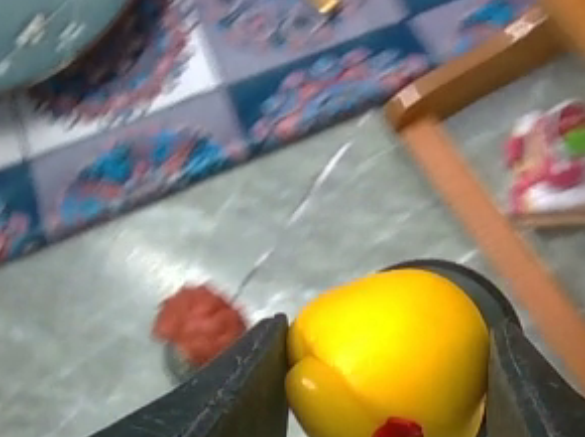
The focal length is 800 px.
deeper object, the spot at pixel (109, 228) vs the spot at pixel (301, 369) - the spot at pixel (109, 228)
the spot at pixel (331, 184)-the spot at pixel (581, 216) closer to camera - the spot at pixel (581, 216)
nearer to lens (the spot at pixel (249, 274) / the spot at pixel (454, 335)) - the spot at pixel (454, 335)
